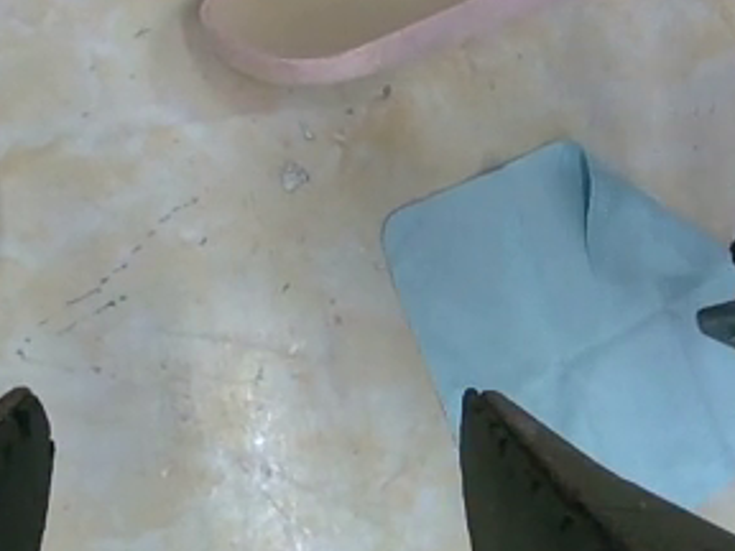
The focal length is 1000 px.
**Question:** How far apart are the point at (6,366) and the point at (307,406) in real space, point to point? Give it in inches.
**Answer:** about 3.5 in

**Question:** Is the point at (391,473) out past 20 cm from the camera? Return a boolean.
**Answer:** true

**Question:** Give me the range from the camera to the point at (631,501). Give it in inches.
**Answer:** about 4.1 in

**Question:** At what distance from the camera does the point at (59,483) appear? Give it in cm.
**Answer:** about 25.9 cm

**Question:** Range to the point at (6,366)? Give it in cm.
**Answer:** about 25.6 cm

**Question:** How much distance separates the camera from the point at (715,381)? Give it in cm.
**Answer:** about 37.3 cm

